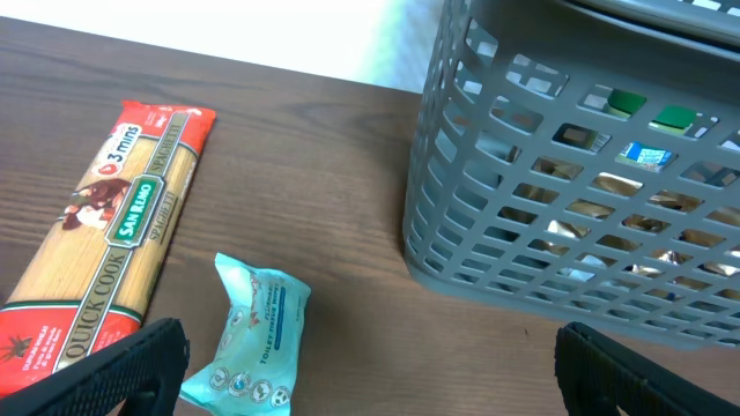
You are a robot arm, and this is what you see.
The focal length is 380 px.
the basket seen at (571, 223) offset from the gripper tips along pointing direction (cm): 14.5
the teal tissue packet from gripper fingertips (cm): 18.1
gripper lateral delta to the basket (cm): right 13.0
